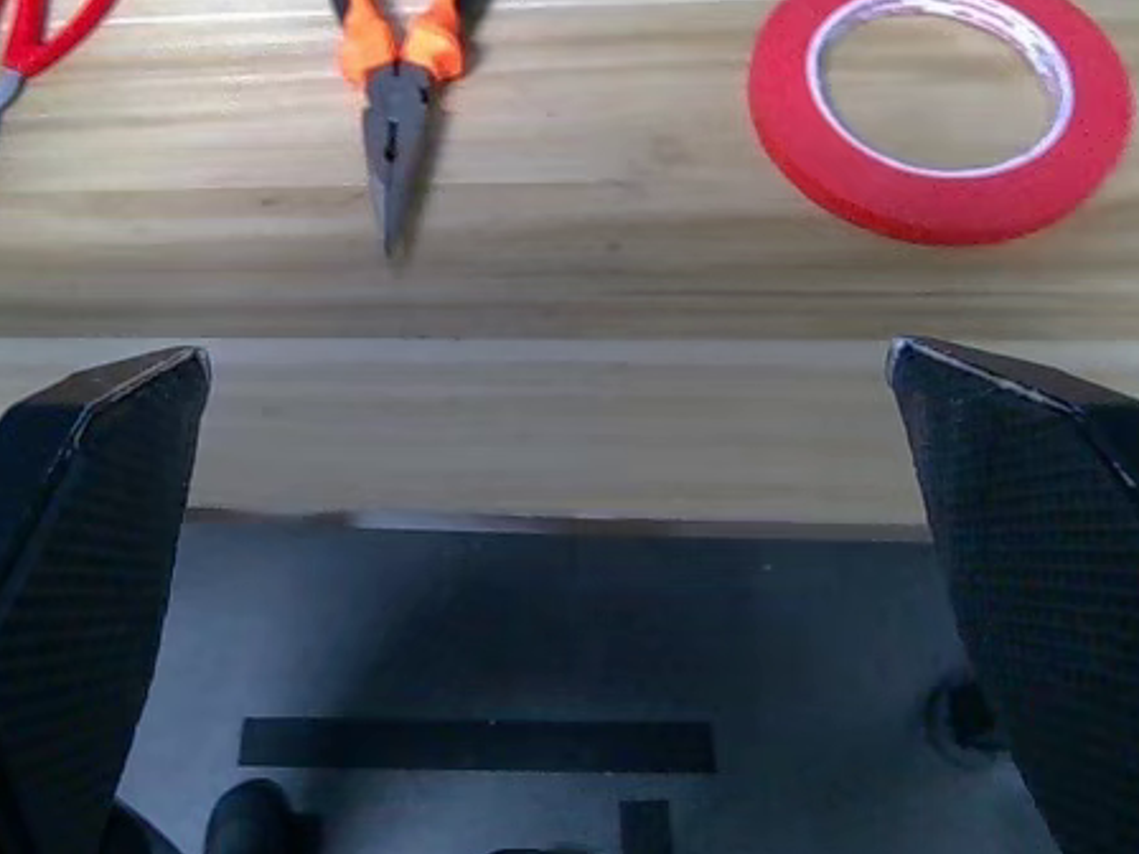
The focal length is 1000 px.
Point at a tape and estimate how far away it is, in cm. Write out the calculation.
Position in the image: (1010, 199)
Opposite edges: (748, 99), (1130, 99)
Span in the image = 1130 − 748 = 382 px
Actual span ≈ 11.3 cm
Distance = focal length × actual span ÷ span in the image = 1000 × 11.3 ÷ 382 = 29.6 cm
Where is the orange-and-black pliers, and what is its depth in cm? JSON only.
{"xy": [395, 77], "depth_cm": 33.1}
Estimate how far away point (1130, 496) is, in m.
0.067
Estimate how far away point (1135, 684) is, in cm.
6.6
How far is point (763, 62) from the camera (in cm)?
32.4
